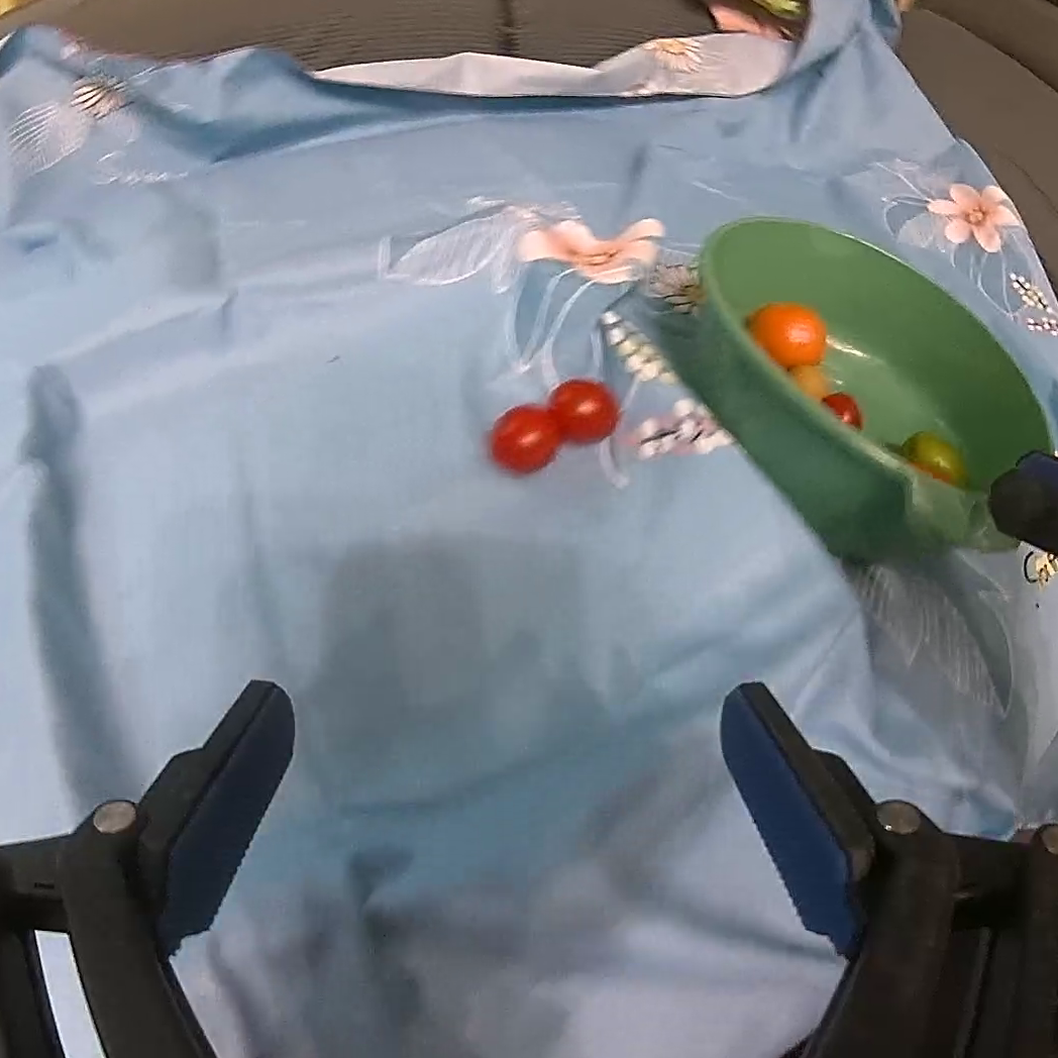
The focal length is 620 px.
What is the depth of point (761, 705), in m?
0.10
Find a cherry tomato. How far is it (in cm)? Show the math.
Location: (583, 404)
Opposite edges: (569, 380), (601, 439)
Size in the image = sqrt((601 - 569)^2 + (439 - 380)^2) = 67 px
True size ≈ 3.0 cm
Depth = focal length * true size / size in the image = 620 * 3.0 / 67 = 27.8 cm
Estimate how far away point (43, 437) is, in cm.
21.8
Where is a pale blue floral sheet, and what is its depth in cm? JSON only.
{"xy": [150, 441], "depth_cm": 25.4}
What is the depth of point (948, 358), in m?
0.30
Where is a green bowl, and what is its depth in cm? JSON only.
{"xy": [919, 363], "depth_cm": 31.7}
